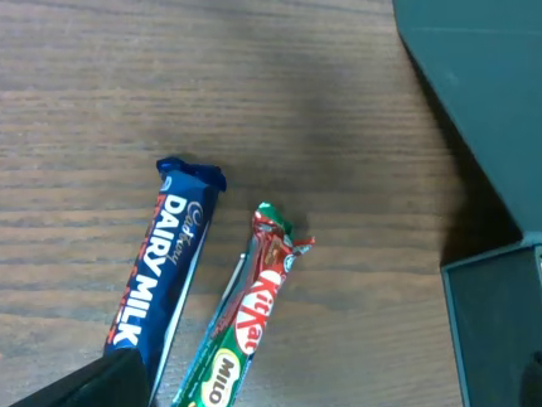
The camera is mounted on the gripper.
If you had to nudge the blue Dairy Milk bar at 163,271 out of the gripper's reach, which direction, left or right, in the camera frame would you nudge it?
left
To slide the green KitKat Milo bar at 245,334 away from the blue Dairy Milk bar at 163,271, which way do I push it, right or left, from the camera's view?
right
